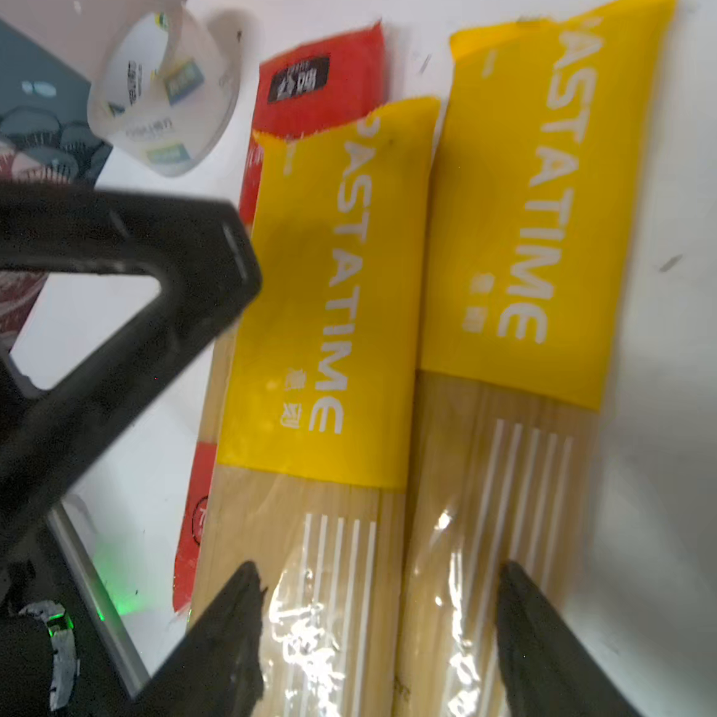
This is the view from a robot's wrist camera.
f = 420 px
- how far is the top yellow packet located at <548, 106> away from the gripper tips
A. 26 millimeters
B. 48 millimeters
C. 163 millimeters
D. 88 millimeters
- C
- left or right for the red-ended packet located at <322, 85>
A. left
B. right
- A
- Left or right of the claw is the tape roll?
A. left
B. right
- A
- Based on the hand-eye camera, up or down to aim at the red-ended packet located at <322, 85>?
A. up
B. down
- A
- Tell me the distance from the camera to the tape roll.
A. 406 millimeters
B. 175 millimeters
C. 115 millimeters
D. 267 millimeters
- D
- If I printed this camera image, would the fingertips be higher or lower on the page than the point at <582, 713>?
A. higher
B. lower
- A
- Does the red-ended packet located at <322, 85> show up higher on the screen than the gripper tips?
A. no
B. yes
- B
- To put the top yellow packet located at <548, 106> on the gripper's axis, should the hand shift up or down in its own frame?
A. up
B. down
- A
